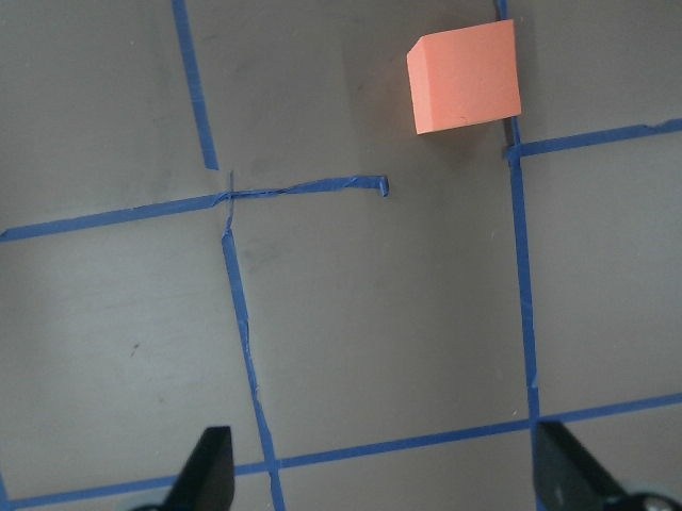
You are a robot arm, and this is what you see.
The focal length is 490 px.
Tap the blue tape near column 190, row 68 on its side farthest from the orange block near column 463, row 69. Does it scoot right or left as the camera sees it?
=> right
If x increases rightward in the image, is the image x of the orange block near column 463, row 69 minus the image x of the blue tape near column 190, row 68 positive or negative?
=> positive
